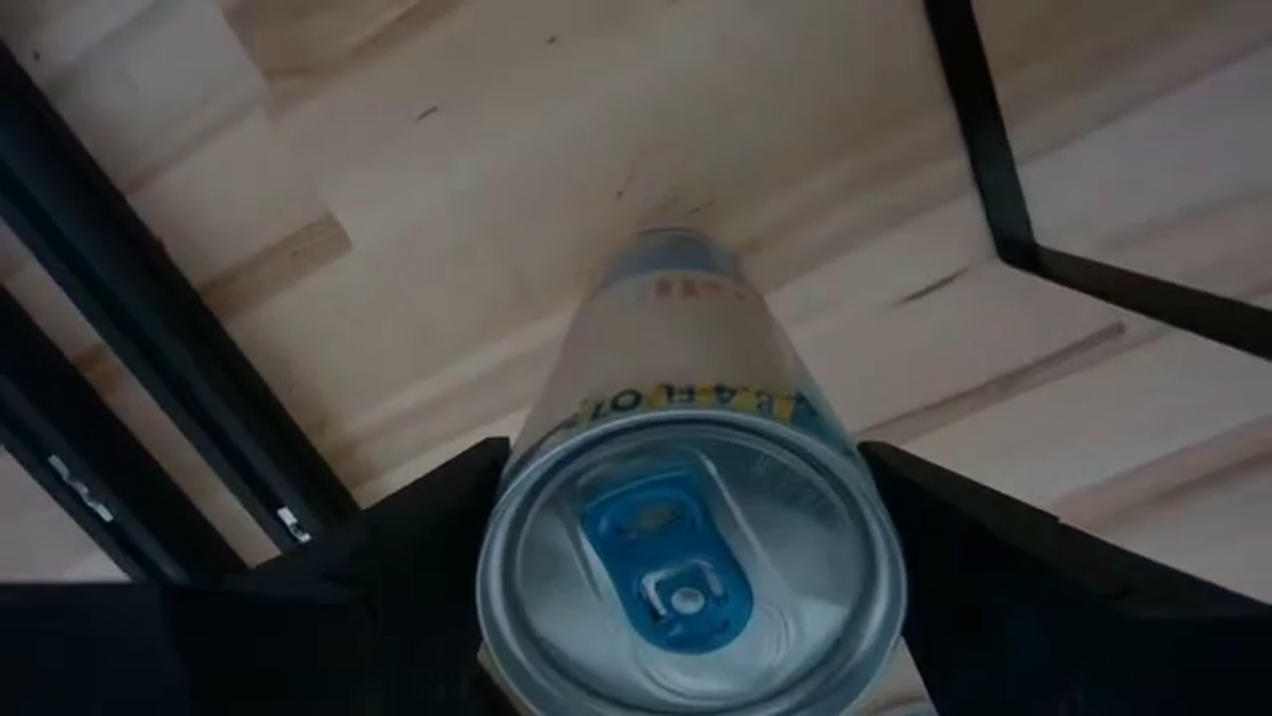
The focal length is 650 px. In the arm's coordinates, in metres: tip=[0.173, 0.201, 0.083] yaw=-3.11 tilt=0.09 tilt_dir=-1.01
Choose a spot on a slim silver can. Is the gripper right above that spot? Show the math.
Slim silver can: at (684, 567)
Where the gripper would land: (699, 477)
Offset right in the image ~ -0.004 m
Offset up in the image ~ 0.004 m
Image right, in the arm's axes = (cos(yaw), sin(yaw)) = (cos(-3.11), sin(-3.11)) = (-1.000, -0.032)
Image up, in the arm's axes = (-sin(yaw), cos(yaw)) = (0.032, -1.000)
Move = offset right * image right + offset up * image up = -0.004 * (-1.000, -0.032) + 0.004 * (0.032, -1.000) = (0.004, -0.004) m
New position = tip + move = (0.173, 0.201) + (0.004, -0.004) = (0.177, 0.197) m
Length of the move = sqrt(0.004**2 + (-0.004)**2) = 0.006 m
Lined up (within 0.02 m)? 0.006 < 0.02, so yes
